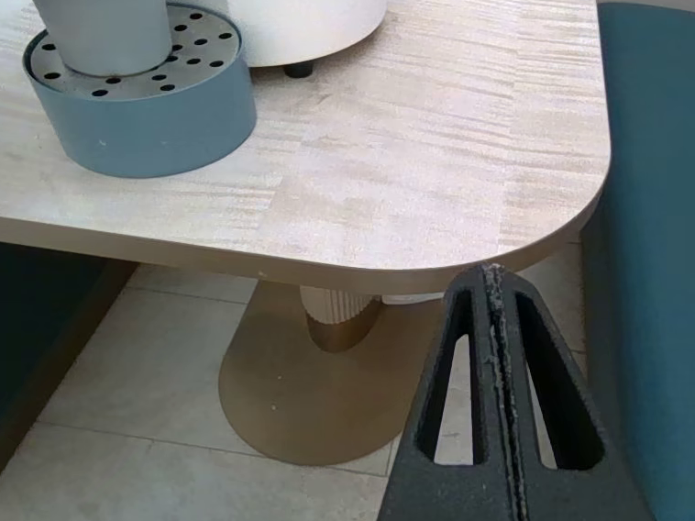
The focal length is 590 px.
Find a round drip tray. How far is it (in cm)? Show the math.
Location: (148, 124)
Endpoints: (47, 116), (247, 72)
Apparent size = sqrt((247 - 47)**2 + (116 - 72)**2) = 205 px
True size ~ 12.0 cm
Depth = focal length * true size / apparent size = 590 * 12.0 / 205 = 34.5 cm
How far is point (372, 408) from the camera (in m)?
0.963
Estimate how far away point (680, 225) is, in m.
0.736
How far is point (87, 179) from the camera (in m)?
0.377
